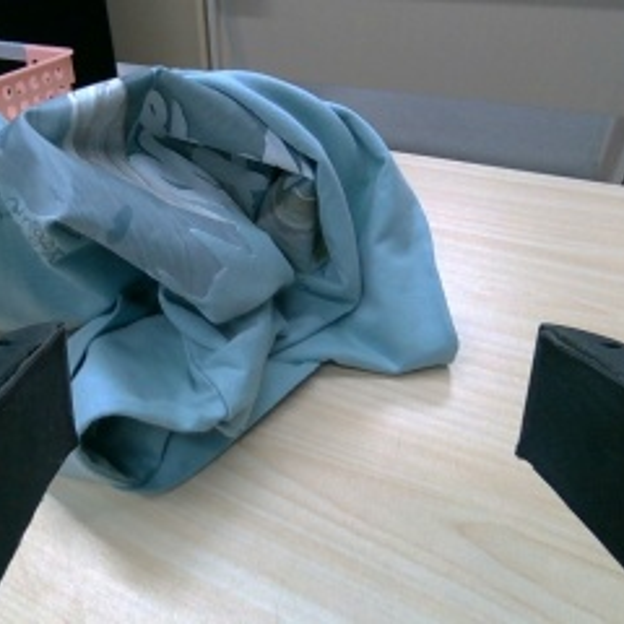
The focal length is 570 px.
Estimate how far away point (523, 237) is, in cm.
38.3
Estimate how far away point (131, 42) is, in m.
1.882
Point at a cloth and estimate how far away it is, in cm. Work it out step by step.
Pixel: (191, 235)
Opposite edges: (81, 89), (239, 437)
Size in the image = √((239 − 81)² + (437 − 89)²) = 382 px
Physical size ≈ 14.9 cm
Depth = focal length × physical size ÷ size in the image = 570 × 14.9 ÷ 382 = 22.2 cm
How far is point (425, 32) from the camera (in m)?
1.464
